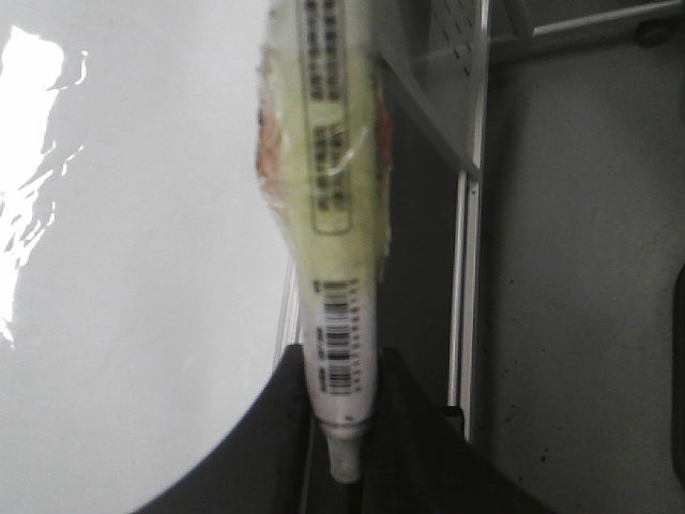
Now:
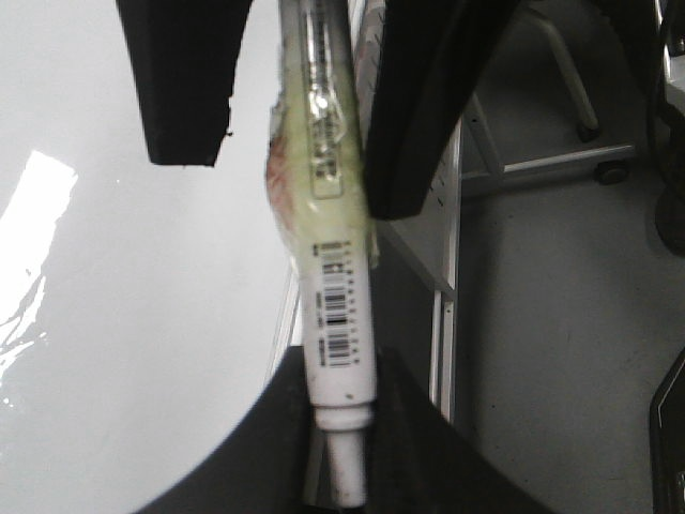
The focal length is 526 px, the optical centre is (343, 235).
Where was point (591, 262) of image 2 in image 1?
[624, 133]
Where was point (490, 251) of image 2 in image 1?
[515, 125]
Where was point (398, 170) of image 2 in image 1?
moved
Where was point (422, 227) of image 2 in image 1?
[447, 101]
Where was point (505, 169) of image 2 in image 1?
[535, 32]
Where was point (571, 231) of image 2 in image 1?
[604, 100]
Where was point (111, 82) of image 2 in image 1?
out of view
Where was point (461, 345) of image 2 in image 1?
[482, 224]
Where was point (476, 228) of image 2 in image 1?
[501, 101]
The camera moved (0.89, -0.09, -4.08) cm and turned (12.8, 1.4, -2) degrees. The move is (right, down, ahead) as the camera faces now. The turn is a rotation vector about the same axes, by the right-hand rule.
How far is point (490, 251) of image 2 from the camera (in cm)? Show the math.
Same point in image 1: (515, 125)
Lens distortion: small
Corrected for the turn = (515, 125) rotated by (-12.8, -1.4, 2) degrees = (499, 250)
Parallax in x = 499 - 490 = 9 px, too small to triangulate
Depth ≈ 123.1 cm
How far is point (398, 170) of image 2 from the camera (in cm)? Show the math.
Same point in image 1: it moved, so can't triangulate
Depth ≈ 9.8 cm
